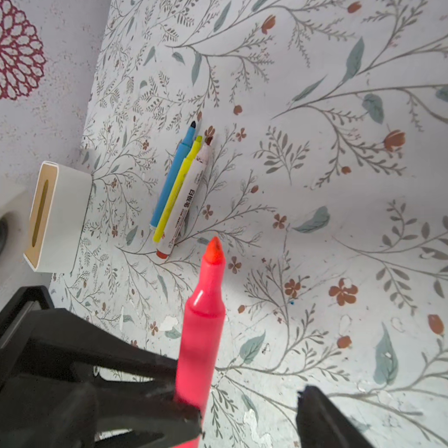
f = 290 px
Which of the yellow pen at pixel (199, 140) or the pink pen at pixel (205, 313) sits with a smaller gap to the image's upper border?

The yellow pen.

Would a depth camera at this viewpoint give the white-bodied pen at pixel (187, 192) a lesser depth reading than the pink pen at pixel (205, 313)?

No.

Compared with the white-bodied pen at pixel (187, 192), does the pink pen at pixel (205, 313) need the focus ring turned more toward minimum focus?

Yes.

